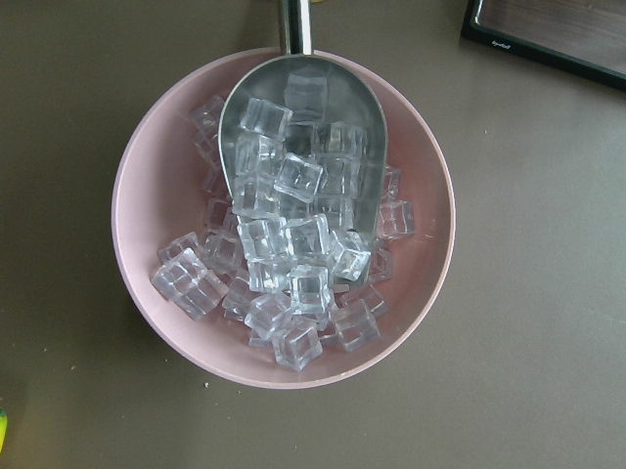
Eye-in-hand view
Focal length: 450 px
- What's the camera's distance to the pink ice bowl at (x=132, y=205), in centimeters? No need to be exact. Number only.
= 27
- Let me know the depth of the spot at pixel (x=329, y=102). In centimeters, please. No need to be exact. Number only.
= 27
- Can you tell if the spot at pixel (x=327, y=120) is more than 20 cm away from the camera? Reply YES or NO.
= YES
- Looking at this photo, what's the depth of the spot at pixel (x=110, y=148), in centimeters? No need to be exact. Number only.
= 35
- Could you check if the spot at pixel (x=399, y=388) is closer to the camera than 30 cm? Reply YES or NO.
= NO
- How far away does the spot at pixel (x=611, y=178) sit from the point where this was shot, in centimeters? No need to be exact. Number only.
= 39
